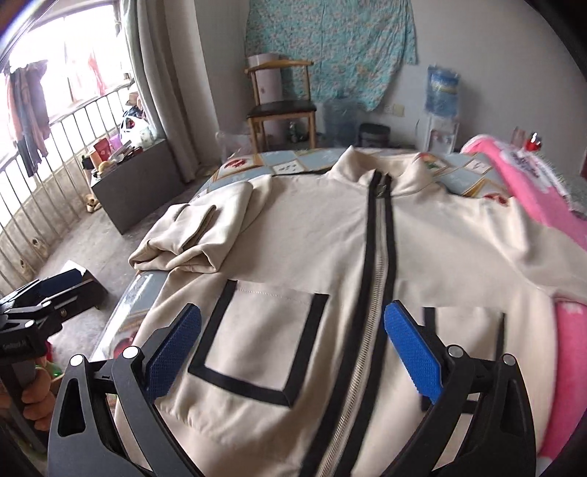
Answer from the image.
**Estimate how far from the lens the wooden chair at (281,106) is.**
1213 mm

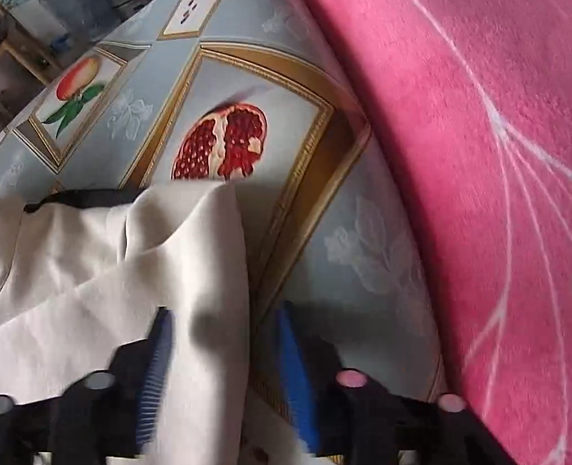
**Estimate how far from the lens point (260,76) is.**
167 mm

